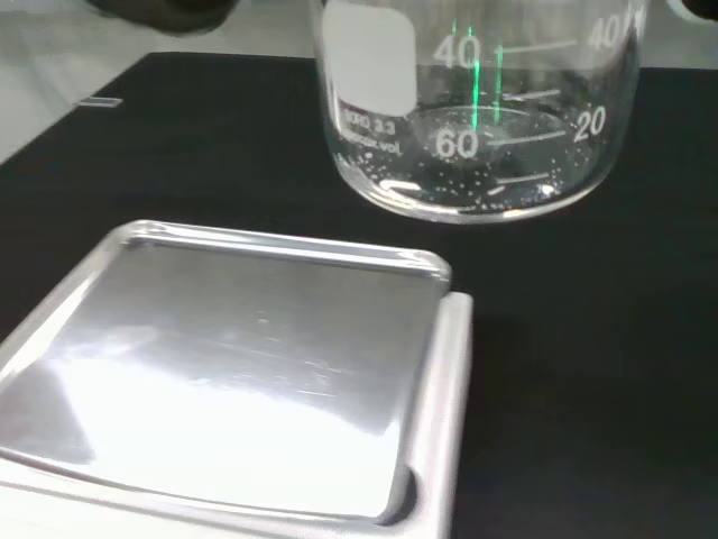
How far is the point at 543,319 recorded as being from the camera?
1.407 ft

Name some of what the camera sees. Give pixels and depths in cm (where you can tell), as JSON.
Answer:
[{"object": "beaker", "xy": [477, 107]}, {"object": "pan", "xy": [224, 359], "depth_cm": 30.4}]

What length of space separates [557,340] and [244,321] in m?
0.196

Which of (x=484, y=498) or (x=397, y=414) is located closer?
(x=397, y=414)

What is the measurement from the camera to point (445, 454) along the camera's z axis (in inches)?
11.03

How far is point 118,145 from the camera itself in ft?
2.112

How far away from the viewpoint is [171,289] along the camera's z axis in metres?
0.346

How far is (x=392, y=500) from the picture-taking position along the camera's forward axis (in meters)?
0.245

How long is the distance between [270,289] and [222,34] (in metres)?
0.589

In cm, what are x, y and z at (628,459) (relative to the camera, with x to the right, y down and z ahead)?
(13.3, 9.5, 34.6)

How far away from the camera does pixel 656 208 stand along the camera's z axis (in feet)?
1.689

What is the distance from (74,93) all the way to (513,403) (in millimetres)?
961

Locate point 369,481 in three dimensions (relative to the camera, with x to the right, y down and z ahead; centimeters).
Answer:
(0.3, 7.7, 25.1)

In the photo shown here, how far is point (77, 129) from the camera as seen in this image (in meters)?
0.677

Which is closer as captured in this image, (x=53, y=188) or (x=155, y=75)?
(x=53, y=188)

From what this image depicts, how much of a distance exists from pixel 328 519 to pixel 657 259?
1.052ft

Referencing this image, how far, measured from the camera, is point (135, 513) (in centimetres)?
25.6

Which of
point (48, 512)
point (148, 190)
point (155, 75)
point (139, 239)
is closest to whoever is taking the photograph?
point (48, 512)
